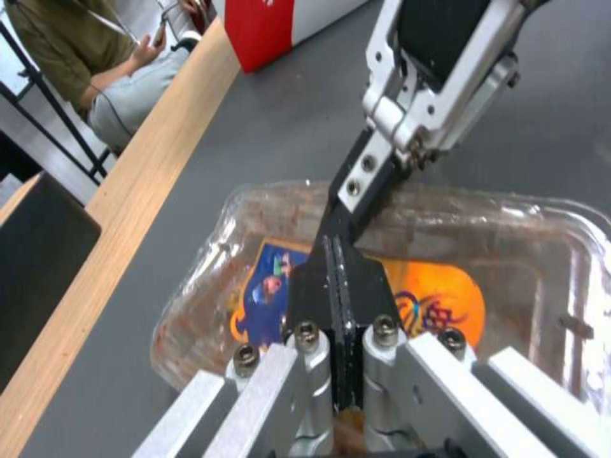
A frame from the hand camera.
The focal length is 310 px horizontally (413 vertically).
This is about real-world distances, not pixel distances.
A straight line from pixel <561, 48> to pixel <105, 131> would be 58.2 inches long.
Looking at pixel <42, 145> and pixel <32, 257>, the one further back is pixel <42, 145>.
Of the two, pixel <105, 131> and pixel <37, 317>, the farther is pixel <105, 131>.
